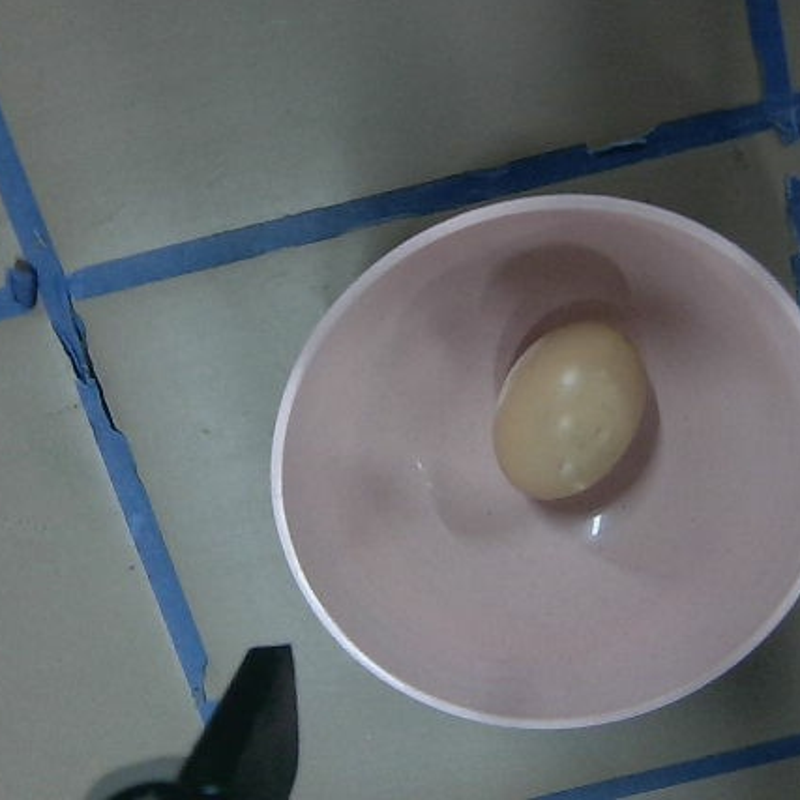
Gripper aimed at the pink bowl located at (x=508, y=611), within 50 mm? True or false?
true
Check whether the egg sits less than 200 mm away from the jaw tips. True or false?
true
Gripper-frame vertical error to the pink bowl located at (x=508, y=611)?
Go 27 mm down.
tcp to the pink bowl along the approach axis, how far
Still 88 mm.
